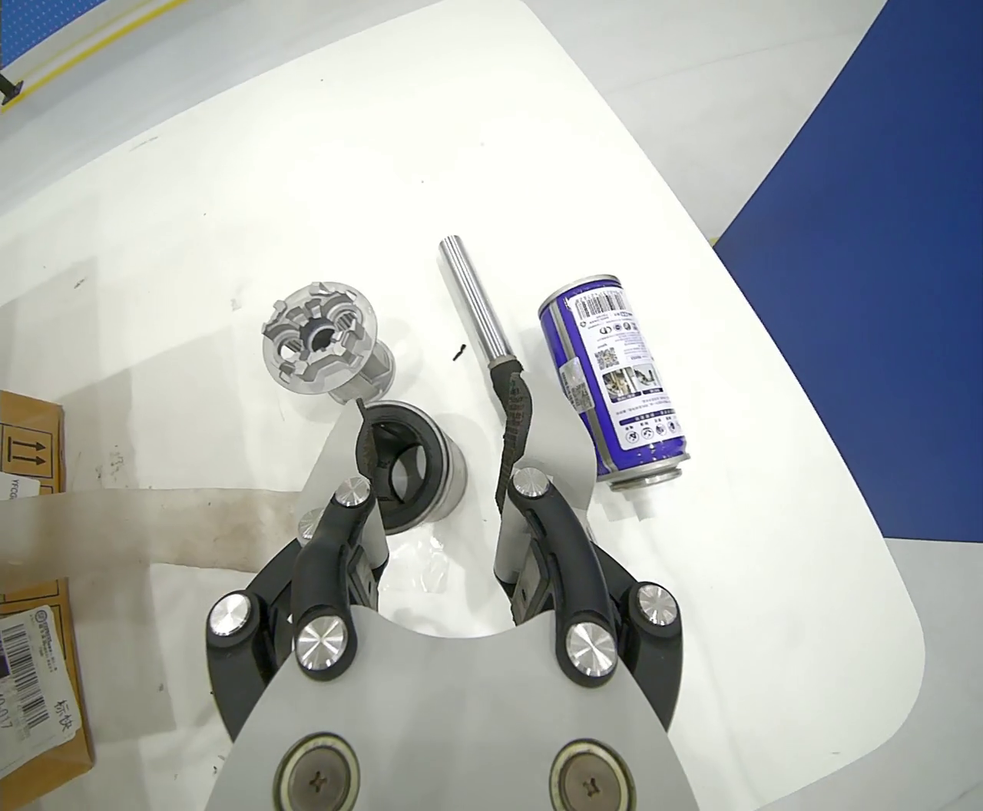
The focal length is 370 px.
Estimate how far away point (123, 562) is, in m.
0.219
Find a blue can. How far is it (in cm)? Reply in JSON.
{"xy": [609, 375], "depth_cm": 15.9}
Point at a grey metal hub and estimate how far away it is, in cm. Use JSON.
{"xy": [302, 362], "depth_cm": 16.6}
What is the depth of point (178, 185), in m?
0.288
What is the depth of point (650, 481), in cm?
15.3
